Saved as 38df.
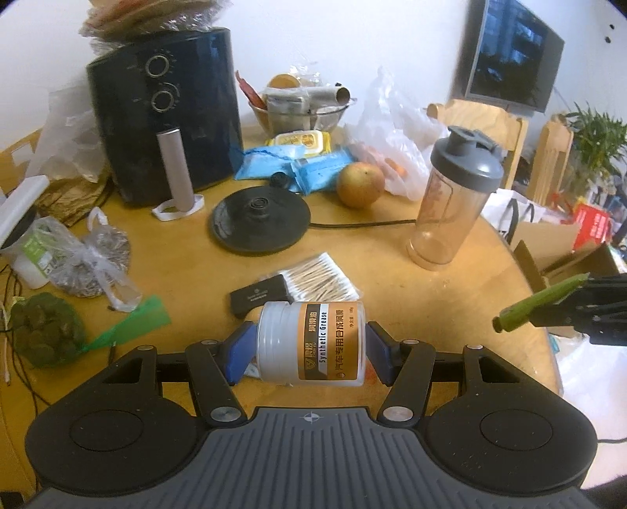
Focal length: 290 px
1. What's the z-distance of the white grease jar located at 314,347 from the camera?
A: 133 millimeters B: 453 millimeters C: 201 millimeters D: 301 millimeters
A
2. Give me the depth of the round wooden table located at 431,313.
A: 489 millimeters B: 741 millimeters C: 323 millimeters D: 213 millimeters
C
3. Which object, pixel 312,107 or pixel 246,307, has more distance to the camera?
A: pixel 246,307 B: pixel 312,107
B
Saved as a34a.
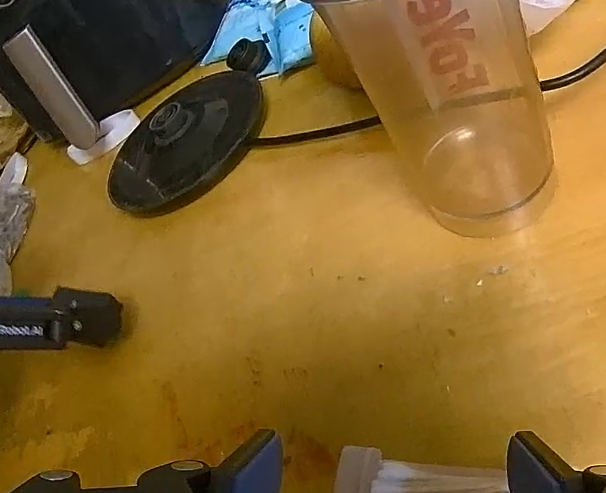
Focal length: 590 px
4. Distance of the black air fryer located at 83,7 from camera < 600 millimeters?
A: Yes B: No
A
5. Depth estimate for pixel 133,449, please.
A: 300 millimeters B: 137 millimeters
A
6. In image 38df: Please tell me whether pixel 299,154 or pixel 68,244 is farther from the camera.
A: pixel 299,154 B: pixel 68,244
A
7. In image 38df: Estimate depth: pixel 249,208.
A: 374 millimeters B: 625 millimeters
A
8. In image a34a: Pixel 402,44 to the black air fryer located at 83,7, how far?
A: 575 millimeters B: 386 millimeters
B
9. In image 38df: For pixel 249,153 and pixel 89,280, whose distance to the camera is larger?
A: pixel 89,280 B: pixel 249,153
B
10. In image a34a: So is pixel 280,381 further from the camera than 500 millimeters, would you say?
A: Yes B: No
B
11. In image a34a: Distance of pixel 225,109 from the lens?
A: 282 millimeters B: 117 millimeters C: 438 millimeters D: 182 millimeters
C
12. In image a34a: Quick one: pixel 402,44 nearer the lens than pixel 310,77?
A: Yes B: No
A
